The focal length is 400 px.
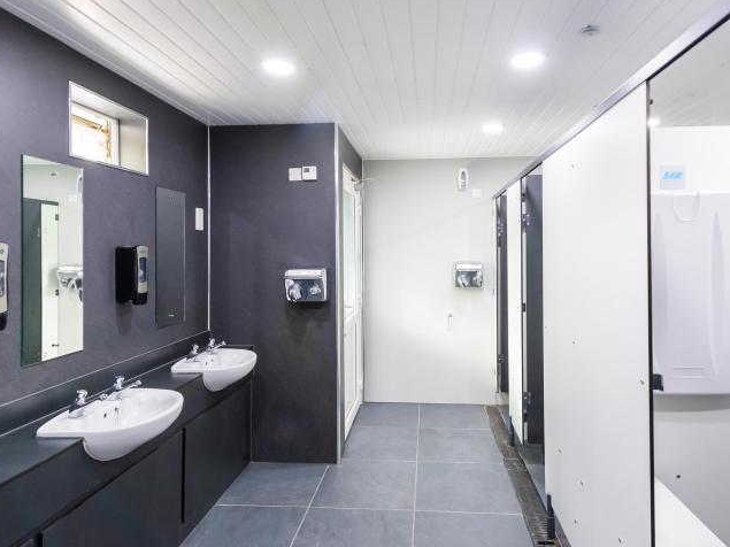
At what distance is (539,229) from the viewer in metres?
2.77

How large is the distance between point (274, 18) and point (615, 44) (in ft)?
5.30

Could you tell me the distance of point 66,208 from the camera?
2.12 metres

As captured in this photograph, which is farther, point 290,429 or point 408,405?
point 408,405

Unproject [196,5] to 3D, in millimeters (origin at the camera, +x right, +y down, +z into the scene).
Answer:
(-678, -1102, 1608)

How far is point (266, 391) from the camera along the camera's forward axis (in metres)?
3.41

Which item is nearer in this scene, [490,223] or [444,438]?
[444,438]

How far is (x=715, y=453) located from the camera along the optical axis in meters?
1.87

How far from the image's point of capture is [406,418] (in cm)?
420

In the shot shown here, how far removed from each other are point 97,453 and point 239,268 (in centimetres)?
172

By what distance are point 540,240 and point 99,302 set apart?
2.79 metres

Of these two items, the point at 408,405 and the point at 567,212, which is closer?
the point at 567,212

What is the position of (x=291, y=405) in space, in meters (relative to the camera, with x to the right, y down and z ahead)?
(-0.56, 1.04, 3.39)

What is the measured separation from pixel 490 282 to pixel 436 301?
0.65m

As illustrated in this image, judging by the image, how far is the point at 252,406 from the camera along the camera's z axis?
3440 millimetres

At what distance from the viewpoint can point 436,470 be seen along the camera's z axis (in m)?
3.18

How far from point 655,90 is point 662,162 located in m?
0.74

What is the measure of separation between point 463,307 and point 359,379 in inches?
55.1

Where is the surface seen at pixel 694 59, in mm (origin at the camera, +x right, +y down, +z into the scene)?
(1731, -1122, 1815)

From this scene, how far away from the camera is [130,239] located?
257 cm

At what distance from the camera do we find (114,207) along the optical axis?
244 cm

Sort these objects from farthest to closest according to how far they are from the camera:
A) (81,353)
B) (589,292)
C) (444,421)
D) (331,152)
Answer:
1. (444,421)
2. (331,152)
3. (81,353)
4. (589,292)

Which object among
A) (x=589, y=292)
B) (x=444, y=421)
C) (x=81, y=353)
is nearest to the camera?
(x=589, y=292)
